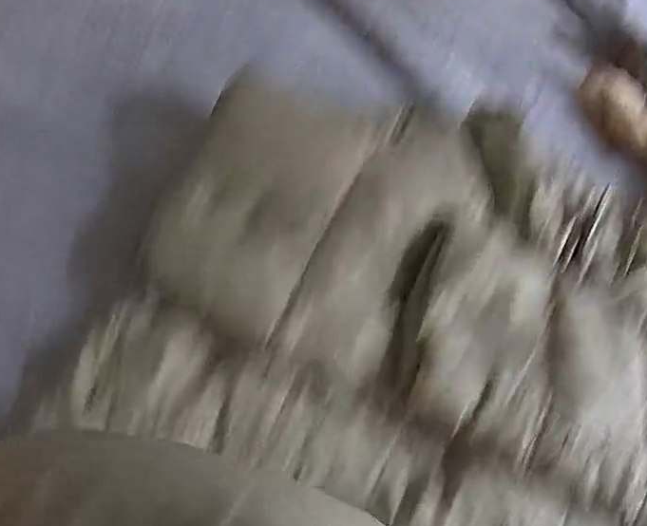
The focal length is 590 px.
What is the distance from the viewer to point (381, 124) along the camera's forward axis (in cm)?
40.1

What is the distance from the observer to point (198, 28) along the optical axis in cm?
42.4

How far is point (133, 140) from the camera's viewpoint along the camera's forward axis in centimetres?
34.7

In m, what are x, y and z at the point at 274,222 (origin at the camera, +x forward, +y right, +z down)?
(0.320, -0.027, -0.023)

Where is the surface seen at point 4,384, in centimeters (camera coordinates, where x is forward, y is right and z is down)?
(24.6, -15.4, 4.8)

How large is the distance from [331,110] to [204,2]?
0.602 feet

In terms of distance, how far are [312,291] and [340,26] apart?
309 millimetres

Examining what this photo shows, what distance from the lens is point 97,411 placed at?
0.238 meters

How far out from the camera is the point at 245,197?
32.1 cm

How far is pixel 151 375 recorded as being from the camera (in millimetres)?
258

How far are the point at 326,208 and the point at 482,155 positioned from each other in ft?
0.521

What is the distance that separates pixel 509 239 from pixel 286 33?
0.813 feet

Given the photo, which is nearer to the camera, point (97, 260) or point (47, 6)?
point (97, 260)

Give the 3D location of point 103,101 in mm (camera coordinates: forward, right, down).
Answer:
(353, -142, -111)

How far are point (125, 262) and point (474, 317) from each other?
0.667ft

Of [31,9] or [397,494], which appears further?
[31,9]

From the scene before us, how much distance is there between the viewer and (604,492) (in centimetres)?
31.9

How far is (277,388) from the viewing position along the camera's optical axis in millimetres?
283

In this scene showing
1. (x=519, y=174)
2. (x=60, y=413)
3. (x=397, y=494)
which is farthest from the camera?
(x=519, y=174)

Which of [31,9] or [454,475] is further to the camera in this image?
[31,9]

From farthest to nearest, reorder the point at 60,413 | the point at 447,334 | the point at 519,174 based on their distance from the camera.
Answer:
the point at 519,174
the point at 447,334
the point at 60,413

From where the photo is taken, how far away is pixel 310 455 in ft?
0.888

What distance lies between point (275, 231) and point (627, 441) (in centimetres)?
26.3
